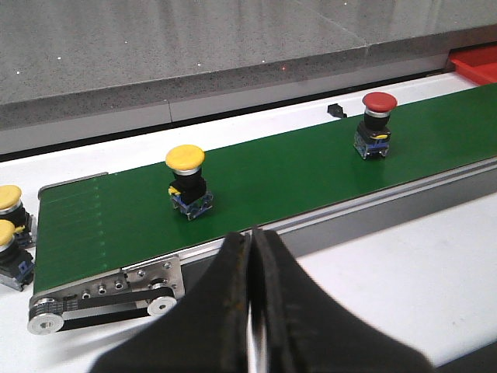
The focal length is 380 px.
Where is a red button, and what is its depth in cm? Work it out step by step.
Position in the image: (378, 101)
Opposite edges: (363, 102), (397, 102)
Size in the image = 397 - 363 = 34 px
Real size ~ 3.7 cm
Depth = focal length * real size / size in the image = 380 * 3.7 / 34 = 41.4 cm
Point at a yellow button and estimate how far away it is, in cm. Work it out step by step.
Position in the image: (183, 157)
Opposite edges: (166, 157), (204, 157)
Size in the image = 204 - 166 = 38 px
Real size ~ 3.7 cm
Depth = focal length * real size / size in the image = 380 * 3.7 / 38 = 37.0 cm
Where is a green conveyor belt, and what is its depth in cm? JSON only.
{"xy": [104, 223], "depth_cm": 40.2}
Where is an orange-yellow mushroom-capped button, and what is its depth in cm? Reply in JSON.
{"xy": [8, 228], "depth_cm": 39.3}
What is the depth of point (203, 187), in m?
0.399
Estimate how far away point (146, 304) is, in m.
0.361
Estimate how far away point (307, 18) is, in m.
0.829
